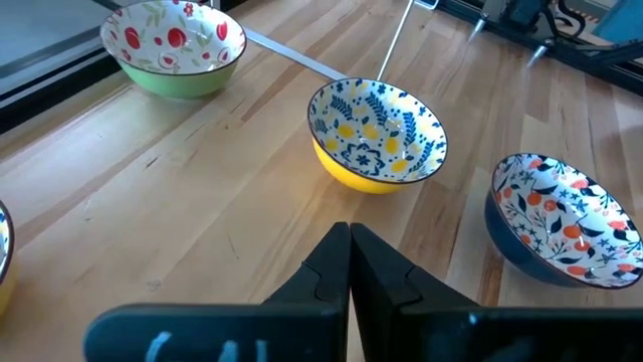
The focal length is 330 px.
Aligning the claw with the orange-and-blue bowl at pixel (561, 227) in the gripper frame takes 20.4 centimetres right and 8.1 centimetres down.
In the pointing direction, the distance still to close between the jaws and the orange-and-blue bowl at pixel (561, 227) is 16.5 centimetres.
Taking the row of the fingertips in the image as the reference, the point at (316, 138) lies above it.
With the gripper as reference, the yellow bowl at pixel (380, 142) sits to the right.
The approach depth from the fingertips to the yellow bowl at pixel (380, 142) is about 21.6 centimetres.
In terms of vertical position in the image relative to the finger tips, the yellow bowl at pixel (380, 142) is further up.
